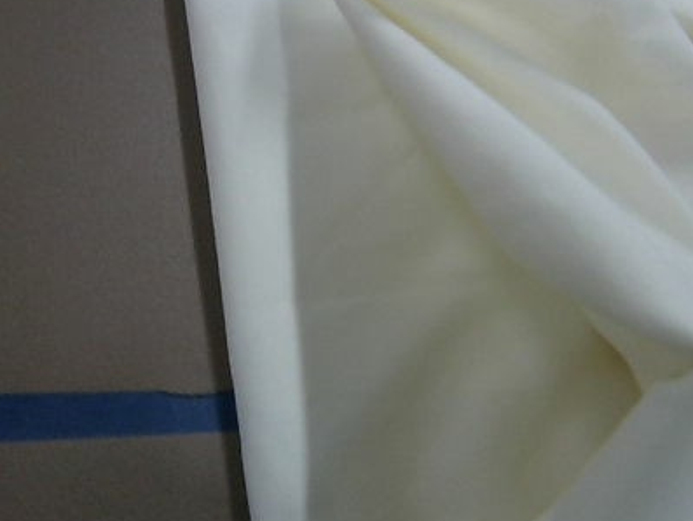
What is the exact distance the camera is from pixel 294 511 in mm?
191

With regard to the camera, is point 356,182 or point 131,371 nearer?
point 131,371

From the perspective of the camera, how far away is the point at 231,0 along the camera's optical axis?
22.4 cm

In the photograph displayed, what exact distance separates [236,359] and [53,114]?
0.075m

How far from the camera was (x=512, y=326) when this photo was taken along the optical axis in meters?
0.222

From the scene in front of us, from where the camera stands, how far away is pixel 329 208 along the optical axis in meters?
0.215

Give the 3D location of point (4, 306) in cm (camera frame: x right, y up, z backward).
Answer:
(-7.5, -1.0, -18.1)

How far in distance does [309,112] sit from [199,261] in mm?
52

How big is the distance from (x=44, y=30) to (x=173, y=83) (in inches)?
1.35

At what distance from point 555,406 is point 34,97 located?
15.6 cm

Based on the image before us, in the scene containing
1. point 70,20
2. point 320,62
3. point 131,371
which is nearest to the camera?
point 131,371

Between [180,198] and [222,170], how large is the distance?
1.3cm

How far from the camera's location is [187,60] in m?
0.218

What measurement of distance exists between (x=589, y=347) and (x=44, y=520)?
0.141 m

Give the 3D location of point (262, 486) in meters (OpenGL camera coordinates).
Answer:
(-0.019, -0.051, -0.190)

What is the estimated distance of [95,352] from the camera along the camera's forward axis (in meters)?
0.186

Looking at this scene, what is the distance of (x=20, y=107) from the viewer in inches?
7.70

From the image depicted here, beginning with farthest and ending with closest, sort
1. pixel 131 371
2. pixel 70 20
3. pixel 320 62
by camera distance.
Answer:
pixel 320 62 → pixel 70 20 → pixel 131 371

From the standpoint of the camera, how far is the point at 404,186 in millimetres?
224

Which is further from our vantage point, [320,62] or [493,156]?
[320,62]

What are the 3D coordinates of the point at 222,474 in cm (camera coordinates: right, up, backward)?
(-2.8, -4.8, -18.9)

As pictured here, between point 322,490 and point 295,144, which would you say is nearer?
point 322,490

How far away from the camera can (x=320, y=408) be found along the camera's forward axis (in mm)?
200
